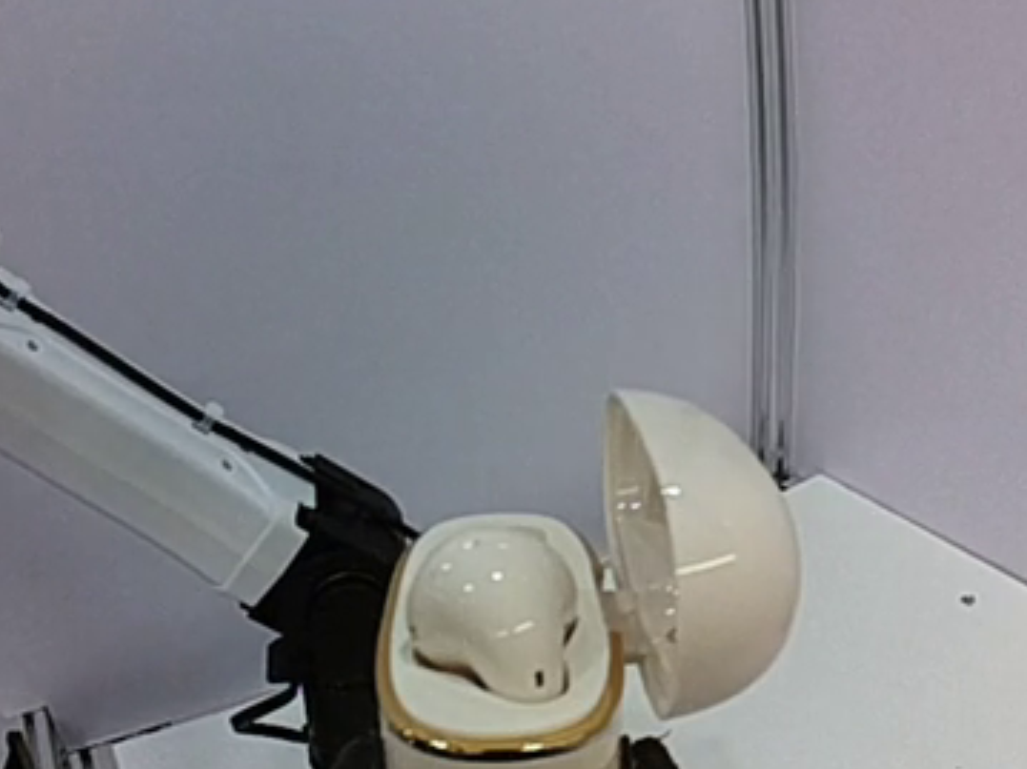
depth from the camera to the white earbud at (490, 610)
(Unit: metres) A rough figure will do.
0.08 m
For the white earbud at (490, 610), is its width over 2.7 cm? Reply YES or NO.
NO
